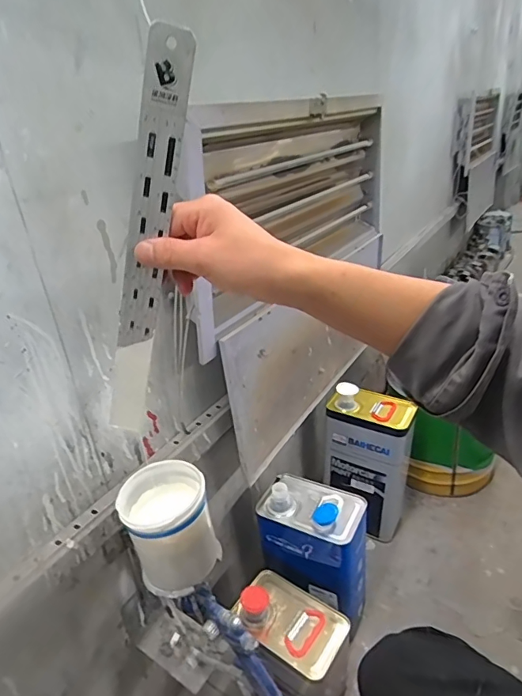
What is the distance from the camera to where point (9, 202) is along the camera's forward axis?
0.42 m

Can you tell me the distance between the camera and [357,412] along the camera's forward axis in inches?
38.19

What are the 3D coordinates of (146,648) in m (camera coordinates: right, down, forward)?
(-0.162, 0.426, 0.660)

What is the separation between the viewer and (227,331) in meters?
0.64

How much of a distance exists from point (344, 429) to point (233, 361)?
39.7cm

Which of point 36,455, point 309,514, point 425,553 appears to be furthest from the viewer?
point 425,553

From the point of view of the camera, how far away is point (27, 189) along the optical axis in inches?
17.00

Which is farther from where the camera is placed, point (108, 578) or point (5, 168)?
point (108, 578)

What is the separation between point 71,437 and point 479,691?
53.5cm

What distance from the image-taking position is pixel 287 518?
0.78 meters

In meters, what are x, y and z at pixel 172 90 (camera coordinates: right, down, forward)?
(-0.062, -0.181, 0.328)

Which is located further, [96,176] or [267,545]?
[267,545]

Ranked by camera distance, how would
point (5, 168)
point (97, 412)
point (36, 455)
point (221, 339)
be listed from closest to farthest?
1. point (5, 168)
2. point (36, 455)
3. point (97, 412)
4. point (221, 339)

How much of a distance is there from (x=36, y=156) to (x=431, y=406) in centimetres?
42.0

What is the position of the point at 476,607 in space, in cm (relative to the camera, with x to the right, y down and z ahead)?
(41.4, 49.9, 89.7)

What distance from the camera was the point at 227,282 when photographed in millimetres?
365

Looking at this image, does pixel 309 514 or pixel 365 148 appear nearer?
pixel 309 514

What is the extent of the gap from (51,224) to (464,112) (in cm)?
197.3

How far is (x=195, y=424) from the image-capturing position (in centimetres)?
70.2

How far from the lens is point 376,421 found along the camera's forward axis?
0.94m

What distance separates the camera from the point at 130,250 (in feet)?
1.26

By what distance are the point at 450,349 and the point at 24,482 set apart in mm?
428

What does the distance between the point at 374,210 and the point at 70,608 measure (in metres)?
0.97
